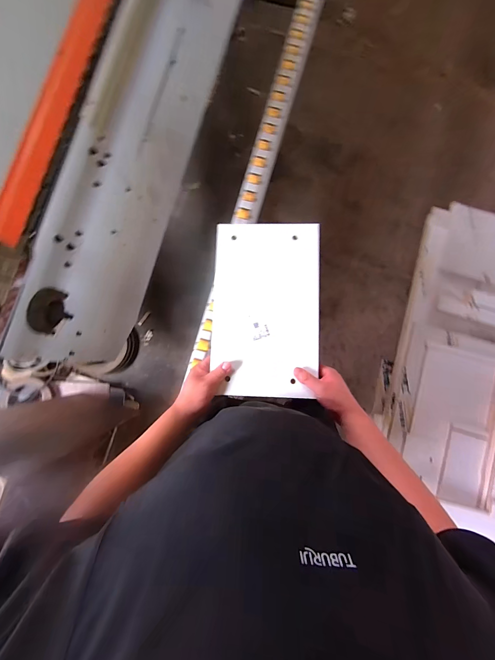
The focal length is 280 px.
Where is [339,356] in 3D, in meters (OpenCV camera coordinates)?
(0.519, 0.151, 1.590)

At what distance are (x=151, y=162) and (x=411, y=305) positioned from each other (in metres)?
1.24

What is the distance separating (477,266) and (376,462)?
110.6 centimetres

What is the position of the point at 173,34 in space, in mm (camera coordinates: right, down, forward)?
(-289, -1148, 1098)

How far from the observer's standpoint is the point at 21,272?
71.1cm

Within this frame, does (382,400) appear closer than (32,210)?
No

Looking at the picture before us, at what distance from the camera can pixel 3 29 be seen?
502 mm

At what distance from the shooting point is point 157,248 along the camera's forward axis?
145.3cm

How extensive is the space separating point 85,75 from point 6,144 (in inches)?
12.66

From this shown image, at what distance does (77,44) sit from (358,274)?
1.56 meters

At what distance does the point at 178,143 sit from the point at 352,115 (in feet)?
4.34

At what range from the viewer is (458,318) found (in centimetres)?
101.1

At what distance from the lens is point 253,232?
62.0 cm

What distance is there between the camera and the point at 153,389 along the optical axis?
158.3 centimetres

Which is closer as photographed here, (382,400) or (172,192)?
(382,400)

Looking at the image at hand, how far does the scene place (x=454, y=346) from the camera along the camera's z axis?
96.6 centimetres

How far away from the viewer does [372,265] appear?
5.552 ft

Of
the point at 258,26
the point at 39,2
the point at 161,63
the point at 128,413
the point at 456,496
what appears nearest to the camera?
the point at 39,2

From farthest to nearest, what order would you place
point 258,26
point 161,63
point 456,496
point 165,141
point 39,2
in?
point 258,26, point 165,141, point 161,63, point 456,496, point 39,2

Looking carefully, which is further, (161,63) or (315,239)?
(161,63)

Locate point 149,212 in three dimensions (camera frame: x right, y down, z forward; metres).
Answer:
(-0.430, -0.515, 1.235)

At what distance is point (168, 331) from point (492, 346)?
1421 mm

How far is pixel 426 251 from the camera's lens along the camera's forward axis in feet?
3.87
